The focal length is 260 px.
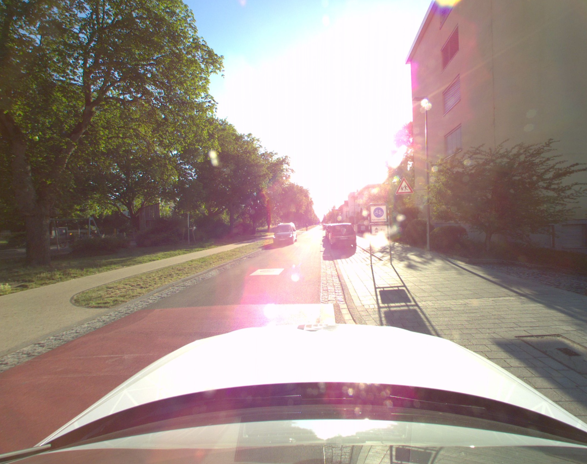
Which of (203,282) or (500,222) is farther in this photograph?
(500,222)

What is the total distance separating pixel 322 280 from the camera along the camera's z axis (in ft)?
24.3

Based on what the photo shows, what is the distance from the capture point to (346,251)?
14782mm

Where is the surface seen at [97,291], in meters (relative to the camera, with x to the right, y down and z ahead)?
(-5.02, 1.50, 7.13)

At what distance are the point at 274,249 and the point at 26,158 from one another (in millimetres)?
12411

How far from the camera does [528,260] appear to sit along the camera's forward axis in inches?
337

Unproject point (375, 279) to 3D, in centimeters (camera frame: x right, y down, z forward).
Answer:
(229, 129, 695)

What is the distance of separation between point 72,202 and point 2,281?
1071 cm

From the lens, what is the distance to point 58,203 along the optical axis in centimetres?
1044

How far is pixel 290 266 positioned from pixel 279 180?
3579 centimetres

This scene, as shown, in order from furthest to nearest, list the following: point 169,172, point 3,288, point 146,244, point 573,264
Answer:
point 146,244 > point 169,172 > point 573,264 > point 3,288

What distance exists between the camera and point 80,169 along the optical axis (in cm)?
1266

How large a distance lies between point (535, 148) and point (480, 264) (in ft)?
16.7

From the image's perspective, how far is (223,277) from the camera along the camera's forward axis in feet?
28.2

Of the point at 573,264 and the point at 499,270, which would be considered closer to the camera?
the point at 499,270

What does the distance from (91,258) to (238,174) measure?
53.0 feet

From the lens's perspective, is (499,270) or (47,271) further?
(47,271)

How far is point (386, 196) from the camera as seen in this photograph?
22.7 meters

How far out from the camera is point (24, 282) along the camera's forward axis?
8.10 m

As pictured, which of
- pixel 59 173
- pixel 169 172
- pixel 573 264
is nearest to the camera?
pixel 573 264

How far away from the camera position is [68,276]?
9165 mm

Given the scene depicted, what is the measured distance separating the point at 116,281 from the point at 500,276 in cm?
1077

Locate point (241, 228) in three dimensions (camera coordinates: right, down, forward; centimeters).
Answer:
(-749, -55, 3863)
